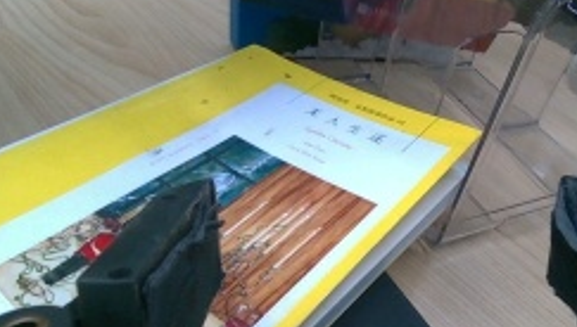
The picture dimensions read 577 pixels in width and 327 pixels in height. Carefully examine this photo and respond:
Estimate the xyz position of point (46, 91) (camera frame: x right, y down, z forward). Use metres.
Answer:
(-0.150, -0.045, 0.339)

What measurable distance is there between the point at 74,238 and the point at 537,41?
0.599 feet

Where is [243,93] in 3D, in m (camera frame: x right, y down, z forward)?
(-0.022, -0.035, 0.261)

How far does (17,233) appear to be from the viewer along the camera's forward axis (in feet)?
0.617

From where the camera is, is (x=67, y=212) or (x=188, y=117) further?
(x=188, y=117)

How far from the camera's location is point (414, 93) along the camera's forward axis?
0.287 metres

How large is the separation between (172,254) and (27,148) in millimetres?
169

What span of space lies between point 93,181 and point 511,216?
21.8cm

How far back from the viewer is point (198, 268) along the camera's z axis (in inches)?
3.39

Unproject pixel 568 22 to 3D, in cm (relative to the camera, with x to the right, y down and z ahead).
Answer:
(10.7, -5.4, 18.7)

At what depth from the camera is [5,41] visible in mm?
378

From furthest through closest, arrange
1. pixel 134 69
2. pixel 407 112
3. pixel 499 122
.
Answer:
pixel 134 69
pixel 407 112
pixel 499 122

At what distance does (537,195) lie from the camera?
30.0cm

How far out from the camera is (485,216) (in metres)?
0.282

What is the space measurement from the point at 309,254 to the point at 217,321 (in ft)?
0.128

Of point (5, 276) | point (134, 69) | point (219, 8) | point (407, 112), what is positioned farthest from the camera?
point (219, 8)

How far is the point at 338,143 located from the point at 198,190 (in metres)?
0.141

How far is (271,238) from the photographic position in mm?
188

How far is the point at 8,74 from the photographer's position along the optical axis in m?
0.348

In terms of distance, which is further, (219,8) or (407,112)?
(219,8)

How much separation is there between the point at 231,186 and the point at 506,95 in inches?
4.51

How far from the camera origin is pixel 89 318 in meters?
0.068

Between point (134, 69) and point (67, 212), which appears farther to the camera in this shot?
point (134, 69)
